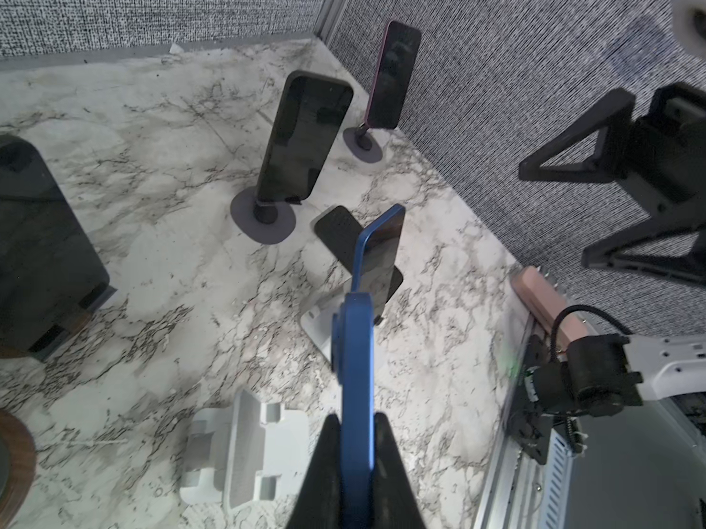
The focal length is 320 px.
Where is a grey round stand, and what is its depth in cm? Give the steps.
Pixel: (267, 223)
Endpoints: (231, 201), (291, 232)
Size in pixels = sqrt((291 - 231)^2 + (232 - 201)^2) = 68 px
True size: about 8.5 cm
Distance = focal length * true size / size in pixels = 320 * 8.5 / 68 = 40.0 cm
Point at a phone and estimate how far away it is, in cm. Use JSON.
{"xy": [315, 100], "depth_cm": 30.1}
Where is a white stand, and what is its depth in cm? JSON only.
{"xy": [245, 456], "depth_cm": 20.6}
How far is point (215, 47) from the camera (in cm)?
53.4
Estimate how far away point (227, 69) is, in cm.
52.2
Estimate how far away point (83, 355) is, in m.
0.271
